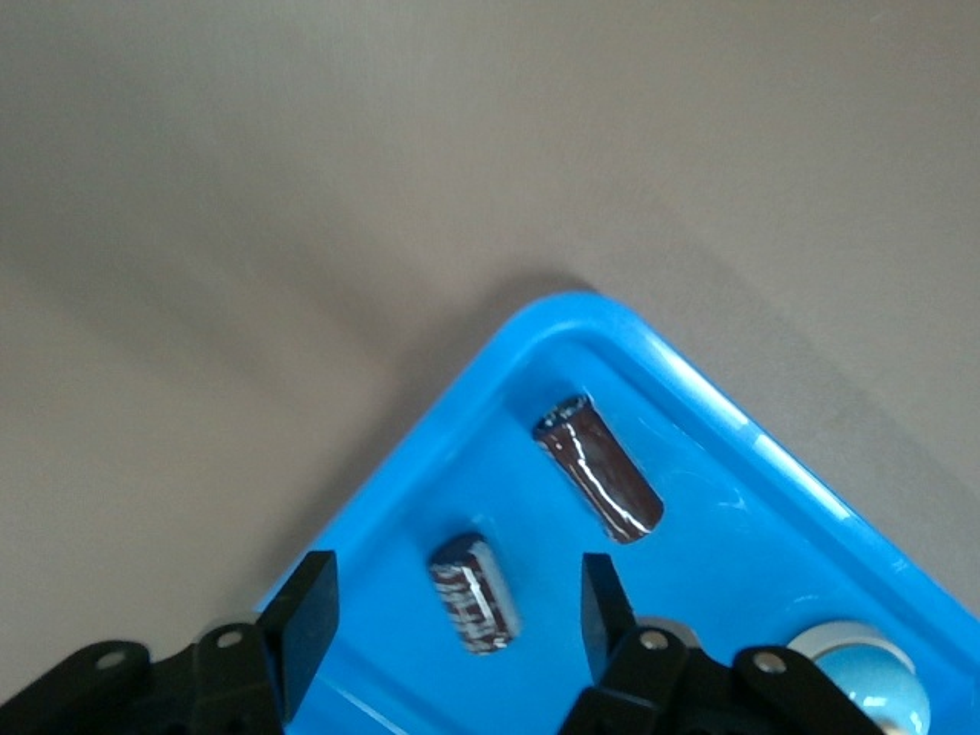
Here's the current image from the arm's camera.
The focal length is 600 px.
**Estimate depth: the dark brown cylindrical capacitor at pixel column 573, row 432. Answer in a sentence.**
It's roughly 245mm from the lens.

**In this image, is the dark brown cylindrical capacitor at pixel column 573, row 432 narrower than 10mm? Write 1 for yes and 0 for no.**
0

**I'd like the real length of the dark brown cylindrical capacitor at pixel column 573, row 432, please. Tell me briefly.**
Roughly 65mm.

